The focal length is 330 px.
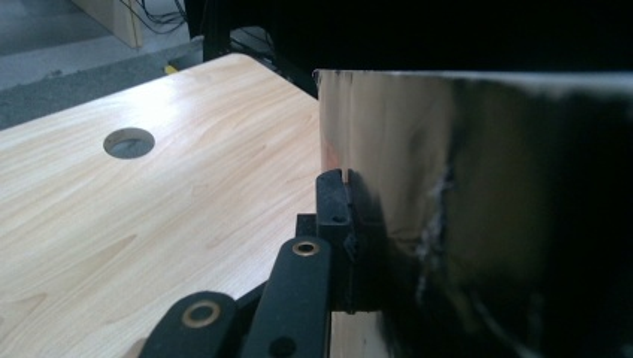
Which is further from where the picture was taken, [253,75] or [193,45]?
[193,45]

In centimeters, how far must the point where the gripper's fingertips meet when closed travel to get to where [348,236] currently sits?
3.1

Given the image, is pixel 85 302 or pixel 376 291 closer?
pixel 376 291

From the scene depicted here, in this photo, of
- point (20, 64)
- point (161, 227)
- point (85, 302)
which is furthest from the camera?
point (20, 64)

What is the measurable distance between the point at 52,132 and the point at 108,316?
8.59 inches

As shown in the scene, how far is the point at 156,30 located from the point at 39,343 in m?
1.699

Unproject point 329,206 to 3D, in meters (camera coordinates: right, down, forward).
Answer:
(0.003, 0.008, 0.091)

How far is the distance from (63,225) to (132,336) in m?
0.119

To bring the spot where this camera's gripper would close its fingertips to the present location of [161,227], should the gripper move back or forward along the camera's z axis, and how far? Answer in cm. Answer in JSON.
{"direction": "forward", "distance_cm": 18.5}

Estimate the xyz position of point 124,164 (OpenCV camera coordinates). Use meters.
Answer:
(-0.199, -0.015, 0.334)

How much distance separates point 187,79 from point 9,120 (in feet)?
3.362

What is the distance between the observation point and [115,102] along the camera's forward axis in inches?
15.32

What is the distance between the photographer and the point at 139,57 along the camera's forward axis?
1433 millimetres

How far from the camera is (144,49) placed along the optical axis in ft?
4.833

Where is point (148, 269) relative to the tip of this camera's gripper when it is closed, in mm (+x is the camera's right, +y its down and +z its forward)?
(-151, 68, 158)

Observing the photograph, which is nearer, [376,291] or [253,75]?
[376,291]

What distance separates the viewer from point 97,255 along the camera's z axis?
0.879 feet

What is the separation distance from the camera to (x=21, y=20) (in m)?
1.398

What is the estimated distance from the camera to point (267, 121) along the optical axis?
0.433 meters

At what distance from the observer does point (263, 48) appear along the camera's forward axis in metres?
1.585

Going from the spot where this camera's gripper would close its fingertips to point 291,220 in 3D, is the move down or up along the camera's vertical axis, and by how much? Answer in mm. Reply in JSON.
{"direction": "down", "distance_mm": 35}

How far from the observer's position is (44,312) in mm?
233

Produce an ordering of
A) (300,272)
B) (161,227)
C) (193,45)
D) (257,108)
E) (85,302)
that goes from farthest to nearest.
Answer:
1. (193,45)
2. (257,108)
3. (161,227)
4. (85,302)
5. (300,272)

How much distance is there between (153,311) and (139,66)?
143.6 cm

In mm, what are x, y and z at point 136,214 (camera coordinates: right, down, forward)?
(-169, 33, 302)

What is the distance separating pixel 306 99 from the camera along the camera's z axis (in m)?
0.487

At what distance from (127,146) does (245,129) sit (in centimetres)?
13.4
